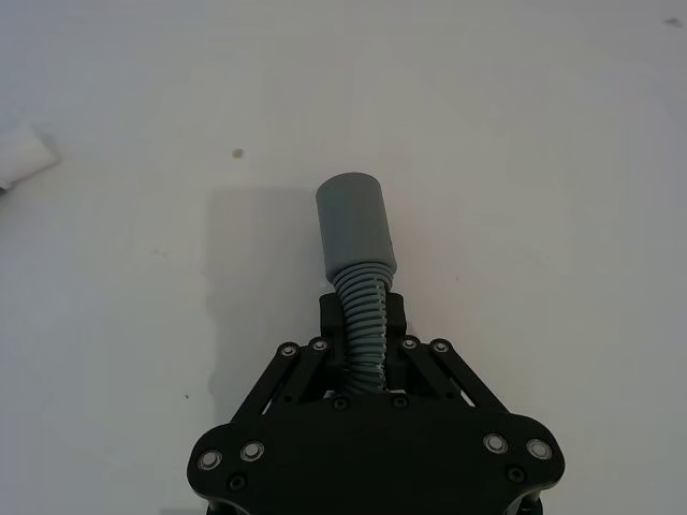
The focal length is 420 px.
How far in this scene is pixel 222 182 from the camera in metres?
0.21

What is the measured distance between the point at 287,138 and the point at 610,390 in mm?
191

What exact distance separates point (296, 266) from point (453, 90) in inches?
5.46

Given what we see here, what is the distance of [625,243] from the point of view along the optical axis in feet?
0.65

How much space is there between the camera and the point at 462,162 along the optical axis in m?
0.22

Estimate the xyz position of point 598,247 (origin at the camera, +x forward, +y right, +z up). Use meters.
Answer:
(0.197, 0.119, 0.005)

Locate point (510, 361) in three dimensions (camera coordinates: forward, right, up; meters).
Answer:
(0.174, 0.068, -0.043)

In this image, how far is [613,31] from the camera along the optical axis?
0.26 metres

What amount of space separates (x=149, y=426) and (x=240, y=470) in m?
0.09

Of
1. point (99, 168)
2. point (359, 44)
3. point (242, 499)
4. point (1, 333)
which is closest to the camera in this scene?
point (242, 499)

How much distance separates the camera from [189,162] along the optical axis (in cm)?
21.9

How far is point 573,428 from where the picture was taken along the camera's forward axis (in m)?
0.16

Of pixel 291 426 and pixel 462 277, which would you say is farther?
pixel 462 277

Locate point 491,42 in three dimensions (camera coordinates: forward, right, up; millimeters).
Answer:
(258, 90, 133)

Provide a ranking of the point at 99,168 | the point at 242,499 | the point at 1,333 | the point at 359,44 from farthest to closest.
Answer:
the point at 359,44 → the point at 99,168 → the point at 1,333 → the point at 242,499

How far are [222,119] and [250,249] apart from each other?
0.08 meters

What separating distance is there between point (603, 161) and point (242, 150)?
19.1cm

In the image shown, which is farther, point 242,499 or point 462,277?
point 462,277

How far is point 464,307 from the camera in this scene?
0.606 ft

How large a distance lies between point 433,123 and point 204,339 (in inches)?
6.36

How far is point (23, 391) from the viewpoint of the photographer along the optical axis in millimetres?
172

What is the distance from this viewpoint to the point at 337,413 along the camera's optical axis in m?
0.12

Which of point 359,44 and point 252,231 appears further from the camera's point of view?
point 359,44
